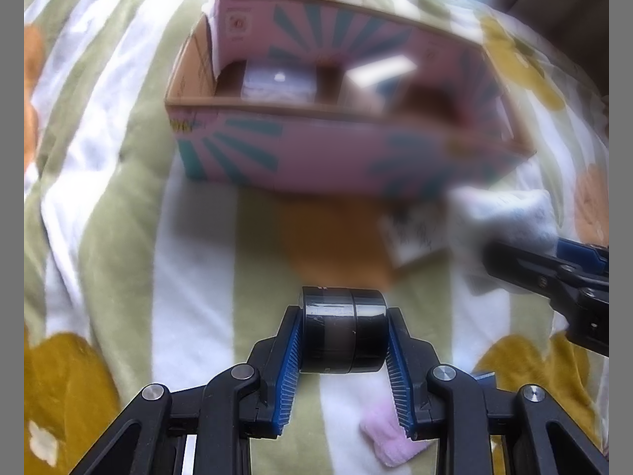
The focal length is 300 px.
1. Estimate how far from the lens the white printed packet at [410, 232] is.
26.6 cm
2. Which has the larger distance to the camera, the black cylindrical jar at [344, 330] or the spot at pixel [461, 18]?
The spot at pixel [461, 18]
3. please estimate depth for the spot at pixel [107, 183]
24.5 cm
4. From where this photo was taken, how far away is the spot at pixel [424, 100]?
34.7 cm
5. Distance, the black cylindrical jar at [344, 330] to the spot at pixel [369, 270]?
17.5 cm
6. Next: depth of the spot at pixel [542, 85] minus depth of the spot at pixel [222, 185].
21.1 cm
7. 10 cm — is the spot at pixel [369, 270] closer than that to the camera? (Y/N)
N
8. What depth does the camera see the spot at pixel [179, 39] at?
29.2 cm
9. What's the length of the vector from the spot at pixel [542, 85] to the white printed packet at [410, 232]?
57.1 cm
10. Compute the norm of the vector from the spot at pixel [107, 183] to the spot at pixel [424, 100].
38.1 cm
